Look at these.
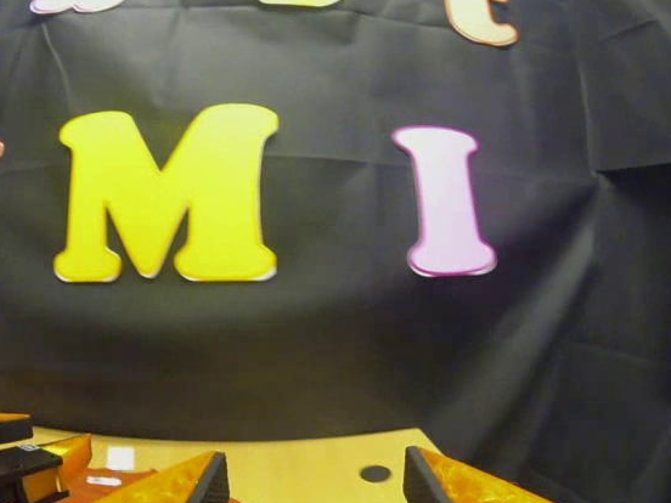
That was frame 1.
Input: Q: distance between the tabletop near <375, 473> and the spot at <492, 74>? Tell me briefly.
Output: It comes to 89.8 cm.
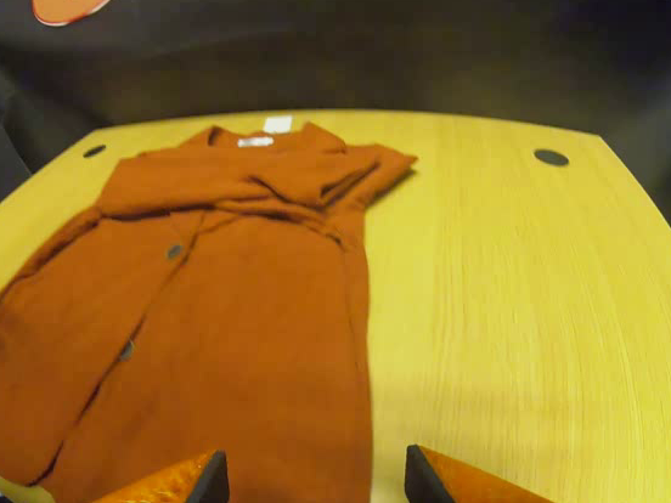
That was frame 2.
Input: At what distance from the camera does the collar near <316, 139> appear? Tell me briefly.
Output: Close to 54.8 cm.
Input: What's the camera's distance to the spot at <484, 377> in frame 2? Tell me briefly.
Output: The camera is 24.7 cm from the spot at <484, 377> in frame 2.
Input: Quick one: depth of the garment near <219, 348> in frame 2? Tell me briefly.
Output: It's roughly 27.7 cm from the lens.
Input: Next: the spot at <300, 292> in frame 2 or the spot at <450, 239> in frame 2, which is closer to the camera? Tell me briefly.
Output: The spot at <300, 292> in frame 2 is closer to the camera.
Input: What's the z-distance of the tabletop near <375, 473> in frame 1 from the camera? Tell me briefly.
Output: 53.6 cm from the camera.
